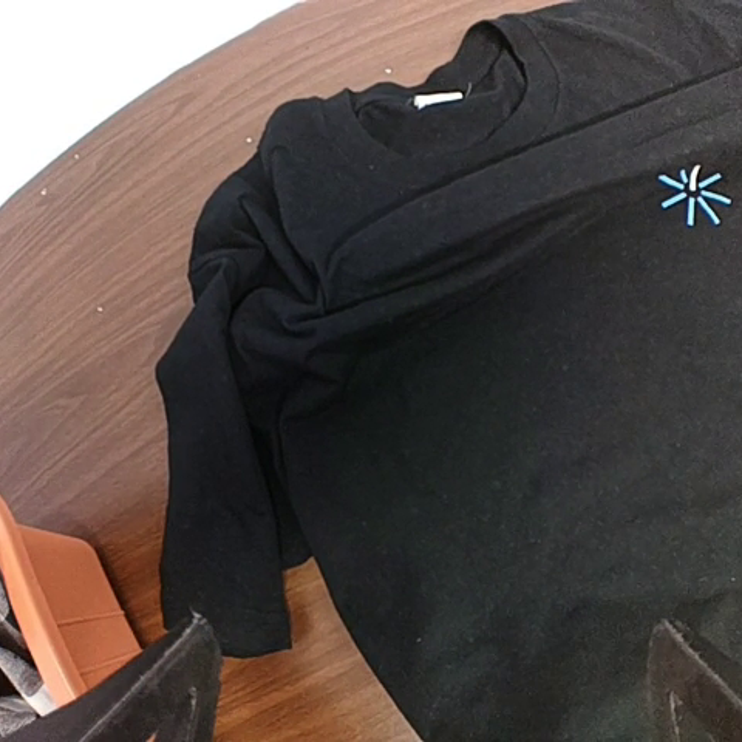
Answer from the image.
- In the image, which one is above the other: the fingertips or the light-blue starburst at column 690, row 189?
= the light-blue starburst at column 690, row 189
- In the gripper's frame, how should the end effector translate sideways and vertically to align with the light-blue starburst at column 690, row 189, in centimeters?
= right 16.2 / up 8.3
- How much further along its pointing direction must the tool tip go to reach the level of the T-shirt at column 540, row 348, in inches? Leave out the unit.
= 7.5
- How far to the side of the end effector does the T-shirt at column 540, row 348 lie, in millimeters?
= right 57
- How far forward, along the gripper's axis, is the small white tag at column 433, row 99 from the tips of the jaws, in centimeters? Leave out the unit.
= 28.7
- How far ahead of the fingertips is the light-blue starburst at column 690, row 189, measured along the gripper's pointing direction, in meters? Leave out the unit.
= 0.247
